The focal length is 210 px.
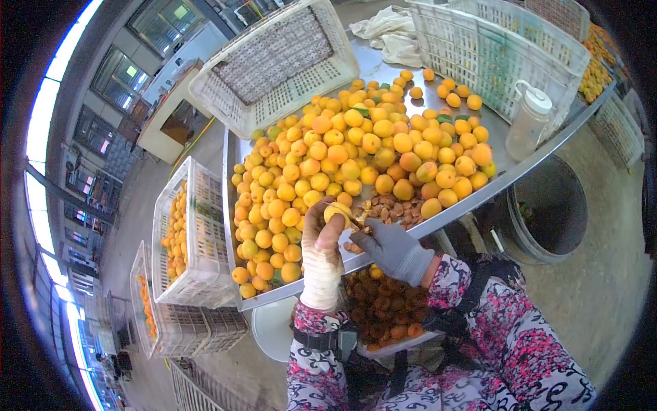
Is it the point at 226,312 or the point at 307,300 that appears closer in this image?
the point at 307,300

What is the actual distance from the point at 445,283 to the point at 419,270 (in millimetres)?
42

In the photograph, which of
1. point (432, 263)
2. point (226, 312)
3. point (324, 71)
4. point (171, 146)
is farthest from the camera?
point (171, 146)

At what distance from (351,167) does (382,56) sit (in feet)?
1.86

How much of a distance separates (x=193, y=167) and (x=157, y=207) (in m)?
0.31

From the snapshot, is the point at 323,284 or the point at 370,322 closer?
the point at 323,284

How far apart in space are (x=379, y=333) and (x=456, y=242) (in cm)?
45.8

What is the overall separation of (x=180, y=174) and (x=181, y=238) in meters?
0.31

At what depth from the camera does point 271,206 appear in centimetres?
46.3

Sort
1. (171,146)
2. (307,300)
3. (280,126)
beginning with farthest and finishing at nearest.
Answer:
1. (171,146)
2. (280,126)
3. (307,300)

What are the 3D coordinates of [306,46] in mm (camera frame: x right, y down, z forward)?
(-143, -681, 692)

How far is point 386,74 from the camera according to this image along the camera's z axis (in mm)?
615

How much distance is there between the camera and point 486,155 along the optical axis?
34.6 centimetres

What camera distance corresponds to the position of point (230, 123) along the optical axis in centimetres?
64.7

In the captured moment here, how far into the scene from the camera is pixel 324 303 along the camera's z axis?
0.952 feet

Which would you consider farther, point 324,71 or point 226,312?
point 226,312

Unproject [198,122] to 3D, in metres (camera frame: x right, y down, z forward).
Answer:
(-1.770, -1.050, 2.039)

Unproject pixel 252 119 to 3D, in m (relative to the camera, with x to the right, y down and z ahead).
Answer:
(-0.364, -0.364, 0.771)

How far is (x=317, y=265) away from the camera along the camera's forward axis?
287 millimetres

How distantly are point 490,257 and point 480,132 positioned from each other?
0.46 meters

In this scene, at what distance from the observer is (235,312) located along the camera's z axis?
86.3cm

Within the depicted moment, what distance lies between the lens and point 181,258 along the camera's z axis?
1.866ft

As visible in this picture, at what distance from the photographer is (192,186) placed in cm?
59.7
